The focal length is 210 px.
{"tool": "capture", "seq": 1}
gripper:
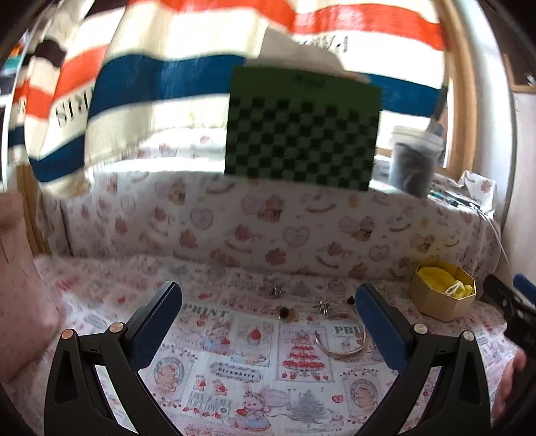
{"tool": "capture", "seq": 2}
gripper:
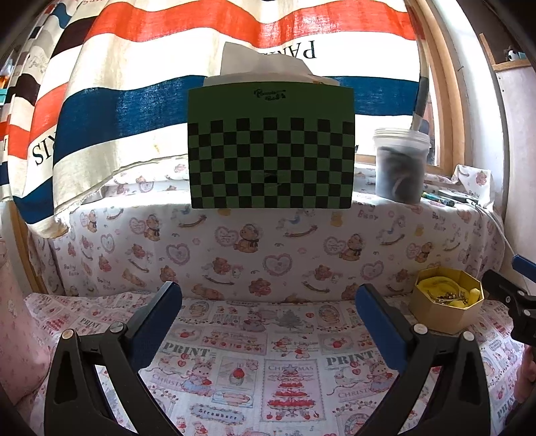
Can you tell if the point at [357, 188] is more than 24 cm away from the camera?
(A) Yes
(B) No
A
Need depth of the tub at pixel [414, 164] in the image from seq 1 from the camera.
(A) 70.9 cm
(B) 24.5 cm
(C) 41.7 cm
B
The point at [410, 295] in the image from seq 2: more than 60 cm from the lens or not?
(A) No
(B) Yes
A
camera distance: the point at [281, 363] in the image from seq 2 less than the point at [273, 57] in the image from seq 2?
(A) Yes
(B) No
A
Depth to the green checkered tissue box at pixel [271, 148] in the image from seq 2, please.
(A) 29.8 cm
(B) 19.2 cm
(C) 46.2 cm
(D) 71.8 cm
B
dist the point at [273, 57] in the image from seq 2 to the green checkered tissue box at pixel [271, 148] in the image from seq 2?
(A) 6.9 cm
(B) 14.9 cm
B
